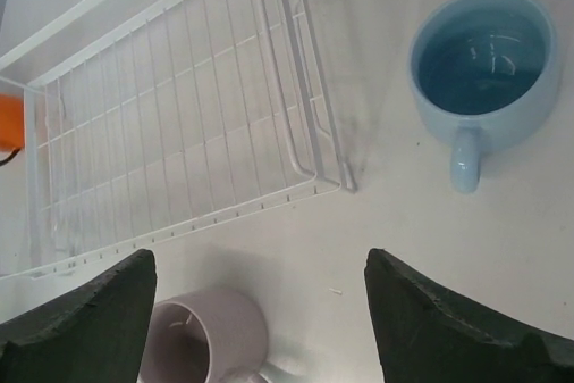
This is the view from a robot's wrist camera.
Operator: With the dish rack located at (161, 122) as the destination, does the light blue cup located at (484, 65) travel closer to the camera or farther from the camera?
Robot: farther
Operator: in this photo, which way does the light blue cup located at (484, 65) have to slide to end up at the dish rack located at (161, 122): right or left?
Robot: left
